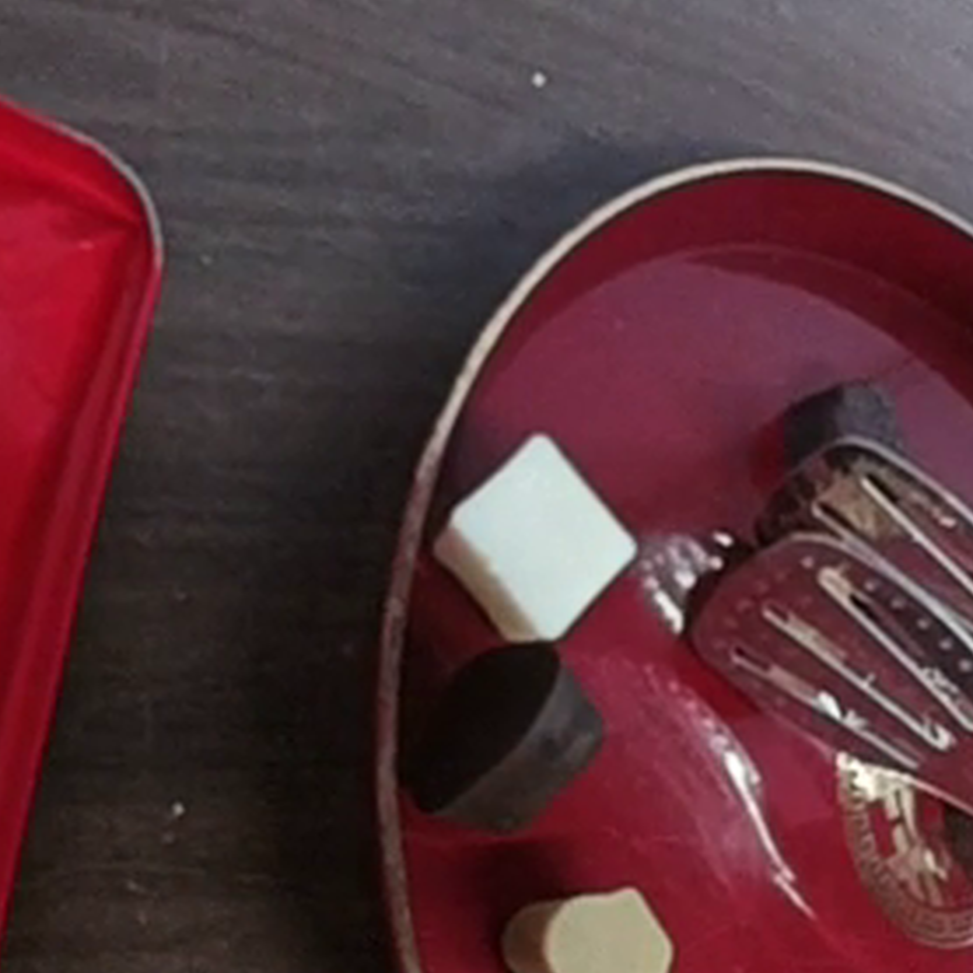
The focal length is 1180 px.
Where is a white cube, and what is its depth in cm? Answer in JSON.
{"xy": [533, 533], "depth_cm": 19.9}
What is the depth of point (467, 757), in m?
0.180
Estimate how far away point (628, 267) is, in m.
0.253
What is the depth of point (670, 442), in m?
0.246
